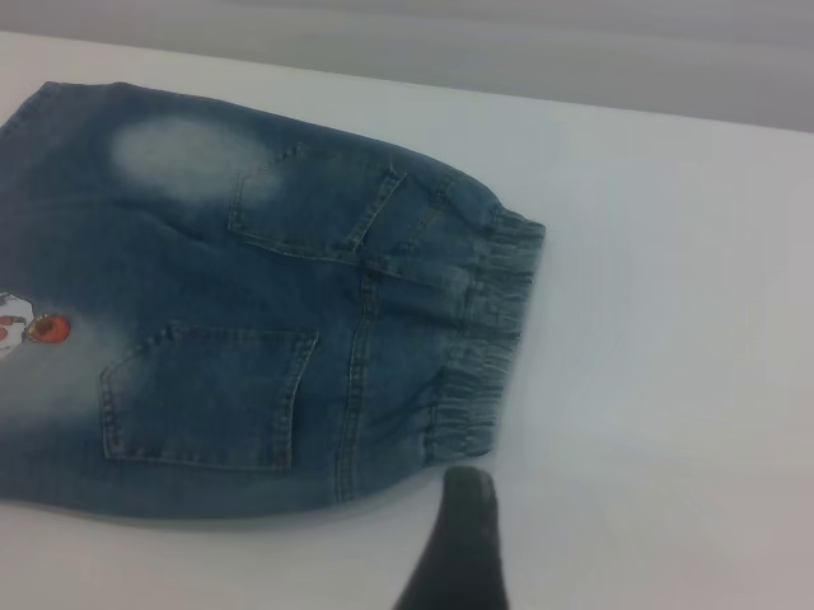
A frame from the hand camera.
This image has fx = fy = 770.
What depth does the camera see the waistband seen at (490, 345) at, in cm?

53.0 cm

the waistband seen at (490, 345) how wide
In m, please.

0.041 m

